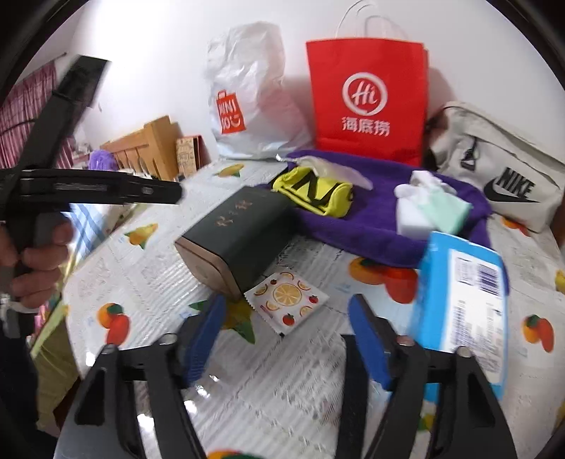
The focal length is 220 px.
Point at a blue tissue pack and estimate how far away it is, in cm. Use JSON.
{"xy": [459, 306], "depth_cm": 11.8}
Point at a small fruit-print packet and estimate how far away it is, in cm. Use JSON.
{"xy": [285, 300], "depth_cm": 21.4}
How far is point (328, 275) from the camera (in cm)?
23.2
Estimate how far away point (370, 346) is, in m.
0.079
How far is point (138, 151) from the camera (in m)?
0.956
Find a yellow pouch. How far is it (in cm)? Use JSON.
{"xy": [320, 195], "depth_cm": 29.8}
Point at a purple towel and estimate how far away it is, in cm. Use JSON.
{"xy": [366, 231], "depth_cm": 22.2}
